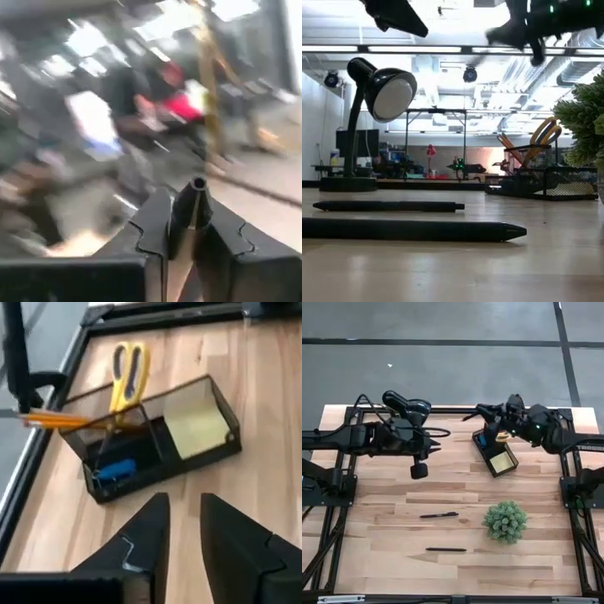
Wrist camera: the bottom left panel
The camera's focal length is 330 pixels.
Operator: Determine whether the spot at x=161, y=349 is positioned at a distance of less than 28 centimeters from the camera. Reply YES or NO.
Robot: NO
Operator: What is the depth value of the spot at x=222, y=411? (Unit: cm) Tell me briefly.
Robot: The distance from the camera to the spot at x=222, y=411 is 44.4 centimeters.
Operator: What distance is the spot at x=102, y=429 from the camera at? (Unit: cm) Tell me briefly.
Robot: Measured from the camera, the spot at x=102, y=429 is 42.2 centimeters away.
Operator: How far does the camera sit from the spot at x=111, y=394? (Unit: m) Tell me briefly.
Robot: The spot at x=111, y=394 lies at roughly 0.415 meters from the camera.
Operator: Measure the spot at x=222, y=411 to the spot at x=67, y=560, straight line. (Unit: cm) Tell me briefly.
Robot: The straight-line distance between the spot at x=222, y=411 and the spot at x=67, y=560 is 27.9 centimeters.
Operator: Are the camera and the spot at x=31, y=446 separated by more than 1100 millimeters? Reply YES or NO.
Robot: NO
